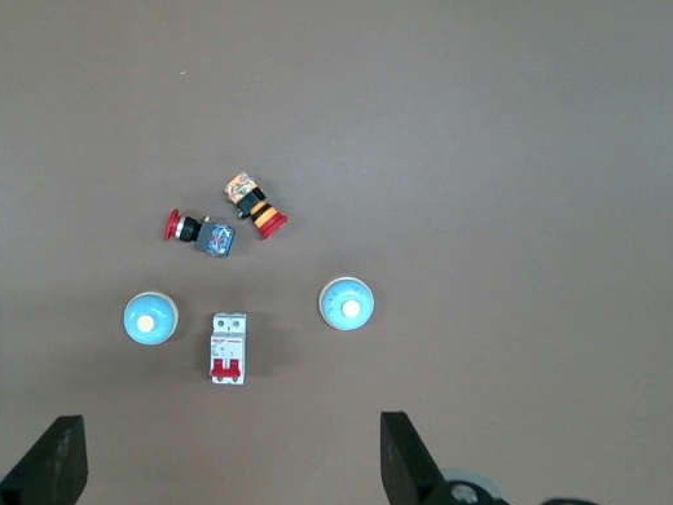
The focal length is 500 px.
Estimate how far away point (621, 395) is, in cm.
60.5
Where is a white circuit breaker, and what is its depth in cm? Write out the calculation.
Location: (229, 325)
Edges: (227, 314), (227, 383)
Apparent size = 383 - 314 = 69 px
Actual size ≈ 7.8 cm
Depth = focal length * actual size / apparent size = 500 * 7.8 / 69 = 56.5 cm
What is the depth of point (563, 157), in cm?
59.1
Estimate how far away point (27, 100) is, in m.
0.600
